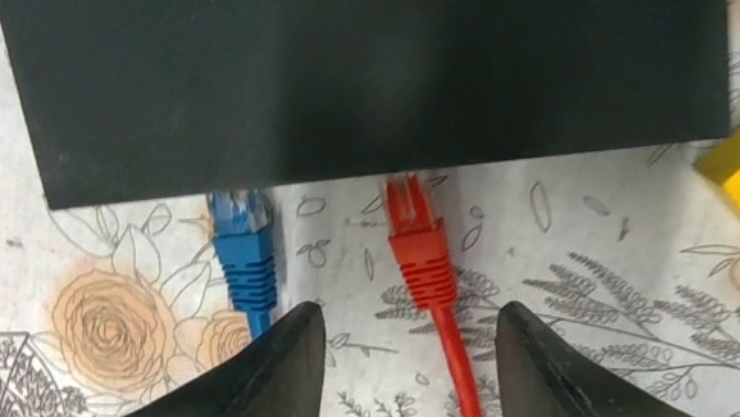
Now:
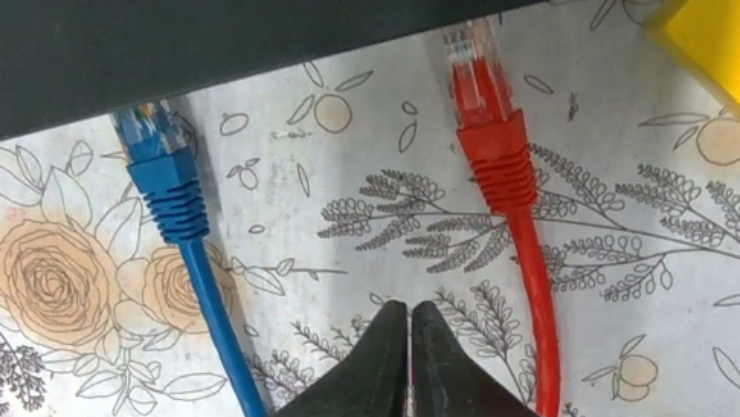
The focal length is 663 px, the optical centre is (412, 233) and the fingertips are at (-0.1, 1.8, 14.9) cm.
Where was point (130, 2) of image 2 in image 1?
[251, 102]
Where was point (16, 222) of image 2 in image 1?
[84, 270]
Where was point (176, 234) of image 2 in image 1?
[248, 304]
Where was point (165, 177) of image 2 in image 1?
[247, 253]
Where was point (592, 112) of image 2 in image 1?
[641, 235]
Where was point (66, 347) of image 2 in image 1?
[112, 392]
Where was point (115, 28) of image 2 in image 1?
[233, 122]
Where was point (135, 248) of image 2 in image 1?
[197, 307]
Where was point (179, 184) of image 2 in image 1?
[259, 259]
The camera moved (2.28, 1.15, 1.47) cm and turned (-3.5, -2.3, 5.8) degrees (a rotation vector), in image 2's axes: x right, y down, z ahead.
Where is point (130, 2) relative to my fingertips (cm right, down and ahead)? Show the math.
Same point in image 1: (251, 102)
Lens distortion: small
Without the rotation = (251, 102) rotated by (3.5, 2.3, -5.8) degrees = (262, 77)
Shift in x = 262 − 130 = 132 px
Pixels from centre = 262 − 412 = -150 px
Depth = (focal length × move right − pixels from centre × move ahead) ÷ shift = (663 × 2.28 − (-150) × 1.47) ÷ 132 = (1511.64 − (-220.5)) ÷ 132 = 1732.14 ÷ 132 = 13.1 cm
Right of the camera = (x − centre x) × depth ÷ focal length = (130 − 412) × 13.1 ÷ 663 = -5.6 cm
Down from the camera = (y − centre y) × depth ÷ focal length = (2 − 233) × 13.1 ÷ 663 = -4.6 cm
Offset = (right, down, depth) − fingertips = (-5.6, -4.6, 13.1) − (-0.1, 1.8, 14.9) = (-5.5, -6.4, -1.8) cm
Between the fingers? no
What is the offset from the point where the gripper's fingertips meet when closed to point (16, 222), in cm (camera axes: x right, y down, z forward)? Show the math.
Same point in image 1: (84, 270)
Lens distortion: small
Without the rotation = (84, 270) rotated by (3.5, 2.3, -5.8) degrees = (121, 260)
Shift in x = 121 − 16 = 105 px
Pixels from centre = 121 − 412 = -291 px
Depth = (focal length × move right − pixels from centre × move ahead) ÷ shift = (663 × 2.28 − (-291) × 1.47) ÷ 105 = (1511.64 − (-427.77)) ÷ 105 = 1939.41 ÷ 105 = 18.5 cm
Right of the camera ≈ -11.2 cm
Down from the camera ≈ -0.3 cm
Offset = (right, down, depth) − fingertips = (-11.2, -0.3, 18.5) − (-0.1, 1.8, 14.9) = (-11.1, -2.1, 3.6) cm
Between the fingers? no
